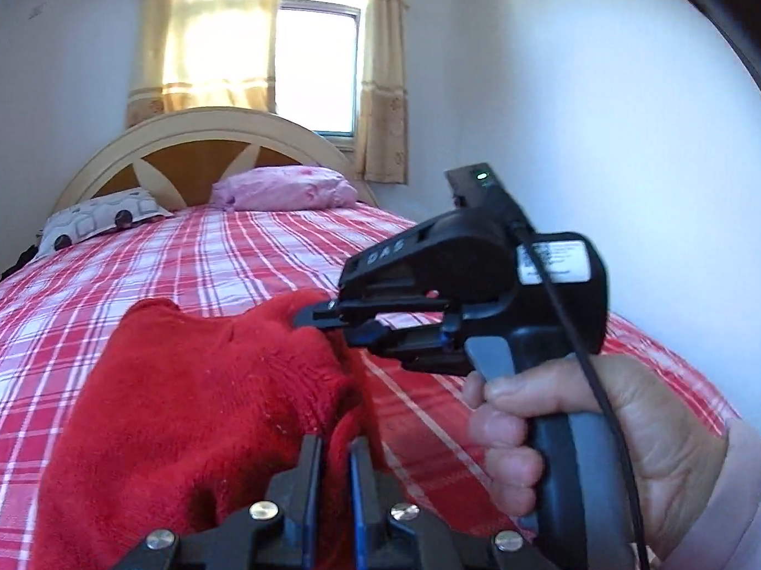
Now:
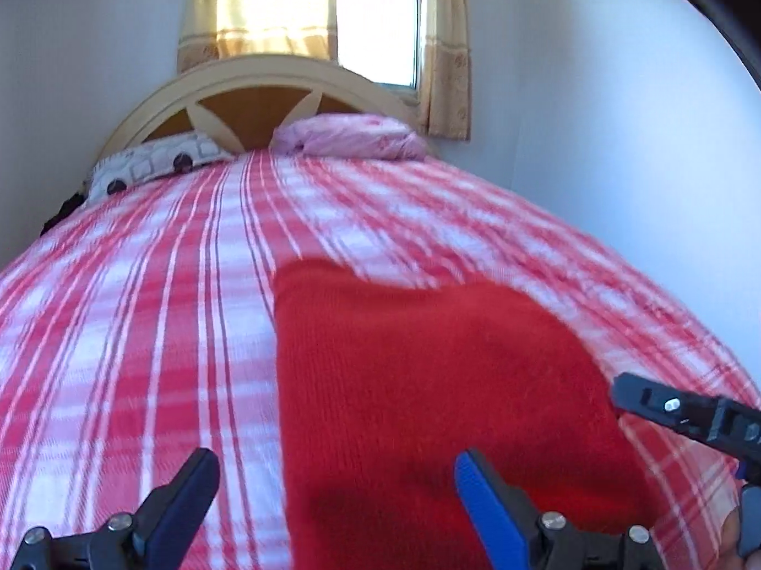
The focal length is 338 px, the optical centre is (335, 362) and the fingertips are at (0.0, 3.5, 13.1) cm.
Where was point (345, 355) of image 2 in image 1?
[122, 388]
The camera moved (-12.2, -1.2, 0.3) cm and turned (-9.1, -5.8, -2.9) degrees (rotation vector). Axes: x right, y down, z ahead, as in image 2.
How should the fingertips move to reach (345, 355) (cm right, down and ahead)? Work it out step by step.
Match in image 1: (122, 388)
Lens distortion: too large to triangulate
Depth ≈ 19.3 cm
Right of the camera = (x - centre x) × depth / focal length = (345 - 335) × 19.3 / 338 = 0.6 cm
Down from the camera = (y - centre y) × depth / focal length = (355 - 362) × 19.3 / 338 = -0.4 cm
From the fingertips = (right, down, depth) - fingertips = (0.6, -0.4, 19.3) - (0.0, 3.5, 13.1) = (0.6, -3.9, 6.2) cm
Between the fingers? no
